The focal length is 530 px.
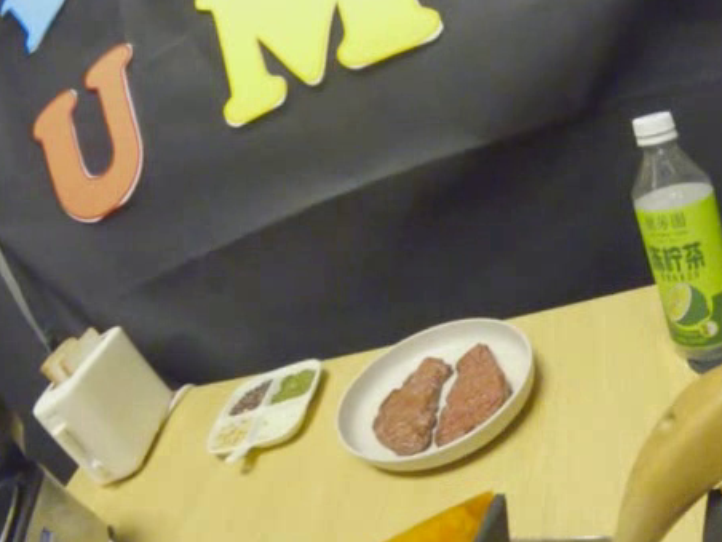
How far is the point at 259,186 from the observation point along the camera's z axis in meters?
0.759

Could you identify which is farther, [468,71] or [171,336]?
[171,336]

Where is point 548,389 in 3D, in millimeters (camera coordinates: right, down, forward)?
(152, 113, 395)

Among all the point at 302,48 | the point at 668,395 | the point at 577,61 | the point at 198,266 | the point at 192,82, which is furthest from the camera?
the point at 198,266

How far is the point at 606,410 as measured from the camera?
0.336 metres

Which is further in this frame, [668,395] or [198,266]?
[198,266]

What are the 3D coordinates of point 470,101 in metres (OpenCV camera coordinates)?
(0.121, -0.241, 0.605)

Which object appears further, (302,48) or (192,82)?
(192,82)

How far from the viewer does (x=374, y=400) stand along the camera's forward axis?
1.658ft

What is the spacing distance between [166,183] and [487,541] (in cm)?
83.0

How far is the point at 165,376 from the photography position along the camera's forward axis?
985mm

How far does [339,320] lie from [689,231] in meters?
0.574

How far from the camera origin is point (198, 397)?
2.610 feet

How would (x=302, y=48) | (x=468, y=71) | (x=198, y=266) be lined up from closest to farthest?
(x=468, y=71) → (x=302, y=48) → (x=198, y=266)

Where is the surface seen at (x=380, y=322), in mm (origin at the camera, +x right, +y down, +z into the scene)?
(29, 85, 768)

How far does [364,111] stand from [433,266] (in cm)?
25.8

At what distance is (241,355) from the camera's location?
892 millimetres

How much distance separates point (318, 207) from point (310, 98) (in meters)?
0.173

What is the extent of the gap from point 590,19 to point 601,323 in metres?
0.414

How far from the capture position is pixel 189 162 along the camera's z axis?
78.8cm

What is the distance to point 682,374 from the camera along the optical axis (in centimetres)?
32.1

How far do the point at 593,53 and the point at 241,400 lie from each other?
0.664 meters

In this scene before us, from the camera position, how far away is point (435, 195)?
2.186 feet
